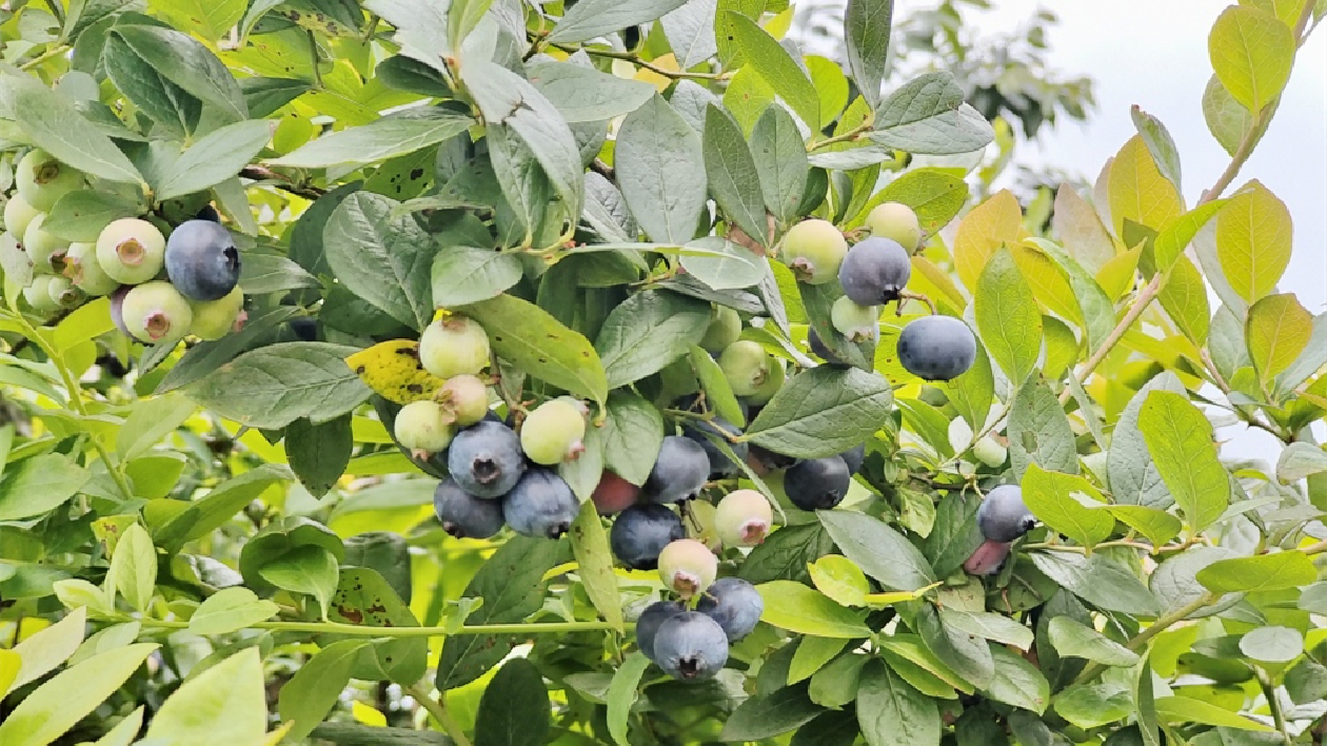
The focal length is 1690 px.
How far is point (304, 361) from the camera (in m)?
0.337
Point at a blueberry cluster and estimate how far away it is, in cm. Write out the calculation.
Position in the image: (874, 290)
Edges: (803, 220), (963, 372)
Apparent span = sqrt((963 - 803)^2 + (372 - 220)^2) = 221 px
Physical span: about 4.5 cm
Distance = focal length * physical span / apparent span = 1690 * 4.5 / 221 = 34.4 cm
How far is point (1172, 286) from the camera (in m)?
0.430
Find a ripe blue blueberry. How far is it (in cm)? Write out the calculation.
Position in the image: (937, 348)
Edges: (898, 347), (975, 349)
Apparent span = sqrt((975 - 898)^2 + (349 - 347)^2) = 77 px
Physical span: about 1.6 cm
Distance = focal length * physical span / apparent span = 1690 * 1.6 / 77 = 35.1 cm
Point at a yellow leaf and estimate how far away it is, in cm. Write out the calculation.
Position in the image: (1253, 240)
Edges: (1250, 301), (1255, 180)
Apparent span = sqrt((1255 - 1250)^2 + (301 - 180)^2) = 121 px
Physical span: about 3.0 cm
Distance = focal length * physical span / apparent span = 1690 * 3.0 / 121 = 41.9 cm
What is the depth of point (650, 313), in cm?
33.6
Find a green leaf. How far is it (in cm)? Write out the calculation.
Position in the image: (378, 139)
Edges: (272, 163), (474, 121)
Apparent span = sqrt((474 - 272)^2 + (163 - 121)^2) = 206 px
Physical span: about 3.8 cm
Distance = focal length * physical span / apparent span = 1690 * 3.8 / 206 = 31.2 cm
